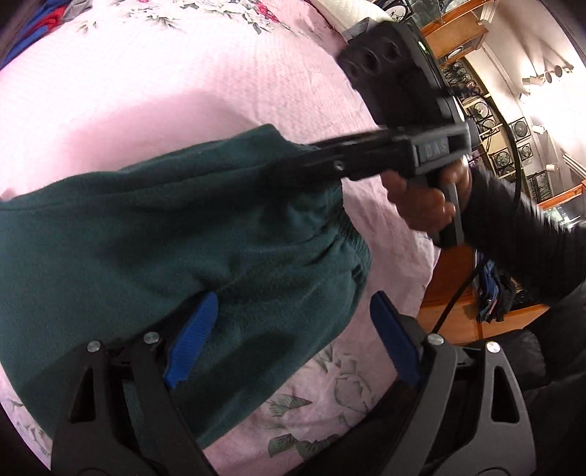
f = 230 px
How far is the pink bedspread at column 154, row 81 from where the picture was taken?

14 cm from the camera.

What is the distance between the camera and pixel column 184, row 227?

Estimated at 13 cm.

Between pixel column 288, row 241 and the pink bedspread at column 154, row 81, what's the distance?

Roughly 19 cm in a straight line.

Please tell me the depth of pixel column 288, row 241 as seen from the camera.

Around 17 cm.

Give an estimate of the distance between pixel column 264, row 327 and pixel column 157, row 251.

9 cm

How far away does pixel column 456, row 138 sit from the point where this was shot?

About 12 cm from the camera.

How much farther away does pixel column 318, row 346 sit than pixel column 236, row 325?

Looks like 2 cm.

